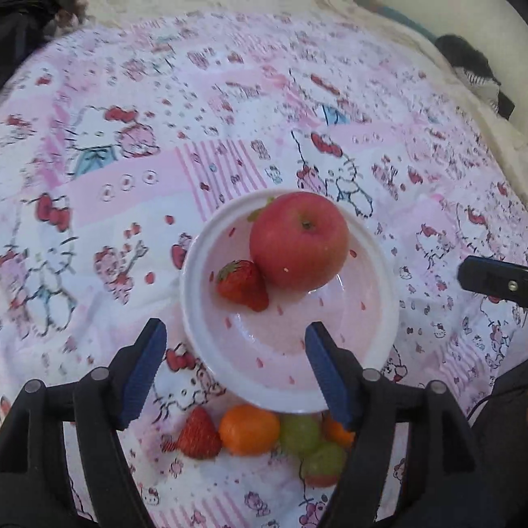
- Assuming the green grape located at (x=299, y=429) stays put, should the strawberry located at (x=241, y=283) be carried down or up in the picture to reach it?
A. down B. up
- A. down
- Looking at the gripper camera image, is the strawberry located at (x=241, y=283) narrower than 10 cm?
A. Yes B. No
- A. Yes
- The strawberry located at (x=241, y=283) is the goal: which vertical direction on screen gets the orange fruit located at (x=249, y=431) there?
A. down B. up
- B. up
